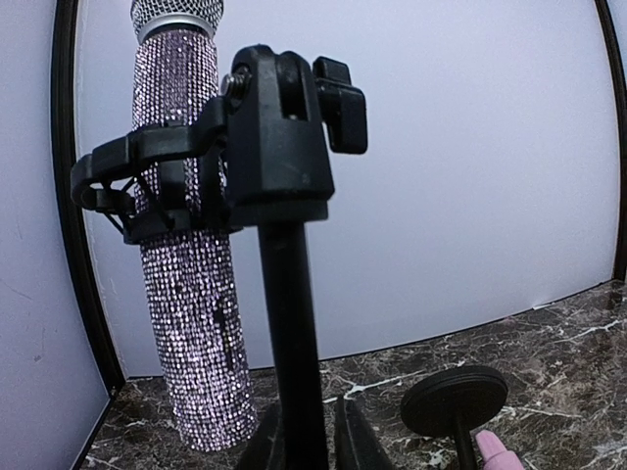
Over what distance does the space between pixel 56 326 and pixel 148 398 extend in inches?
6.63

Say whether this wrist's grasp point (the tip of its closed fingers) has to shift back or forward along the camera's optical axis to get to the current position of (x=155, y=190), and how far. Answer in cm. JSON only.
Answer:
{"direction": "forward", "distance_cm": 2.4}

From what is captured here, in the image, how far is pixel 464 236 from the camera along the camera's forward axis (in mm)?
538

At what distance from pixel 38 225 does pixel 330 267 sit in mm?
435

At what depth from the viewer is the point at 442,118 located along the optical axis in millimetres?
500

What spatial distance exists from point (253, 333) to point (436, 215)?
1.149 ft

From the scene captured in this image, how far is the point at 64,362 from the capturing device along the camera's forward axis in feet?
1.202

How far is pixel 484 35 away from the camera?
0.487 m

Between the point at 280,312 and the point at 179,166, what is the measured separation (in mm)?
78

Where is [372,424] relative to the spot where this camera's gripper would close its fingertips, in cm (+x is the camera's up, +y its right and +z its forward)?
(-16.7, 7.7, 25.6)

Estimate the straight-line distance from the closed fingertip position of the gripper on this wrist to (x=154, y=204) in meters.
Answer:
0.089

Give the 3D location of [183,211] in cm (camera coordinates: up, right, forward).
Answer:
(0.9, -4.5, 11.8)

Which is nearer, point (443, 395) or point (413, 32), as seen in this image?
point (443, 395)

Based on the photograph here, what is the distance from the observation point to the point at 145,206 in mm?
118

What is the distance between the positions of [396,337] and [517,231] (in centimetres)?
30.9

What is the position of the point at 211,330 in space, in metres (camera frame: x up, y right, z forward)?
(-0.036, -0.037, 0.124)

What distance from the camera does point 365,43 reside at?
18.27 inches

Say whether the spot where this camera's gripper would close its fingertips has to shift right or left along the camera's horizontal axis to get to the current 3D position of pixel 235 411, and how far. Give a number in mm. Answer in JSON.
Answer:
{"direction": "left", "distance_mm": 32}

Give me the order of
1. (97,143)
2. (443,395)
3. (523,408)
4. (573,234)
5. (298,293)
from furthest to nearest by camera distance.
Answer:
1. (573,234)
2. (97,143)
3. (523,408)
4. (443,395)
5. (298,293)

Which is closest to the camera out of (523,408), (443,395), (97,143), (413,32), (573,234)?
(443,395)

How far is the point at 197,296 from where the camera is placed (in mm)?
122

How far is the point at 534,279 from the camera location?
1.906 ft

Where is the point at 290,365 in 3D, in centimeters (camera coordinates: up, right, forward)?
(-2.7, -0.3, 6.8)

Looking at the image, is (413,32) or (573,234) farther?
(573,234)

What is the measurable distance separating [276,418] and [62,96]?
0.546 metres

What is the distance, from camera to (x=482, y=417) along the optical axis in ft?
0.910

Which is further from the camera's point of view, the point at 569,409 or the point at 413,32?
the point at 413,32
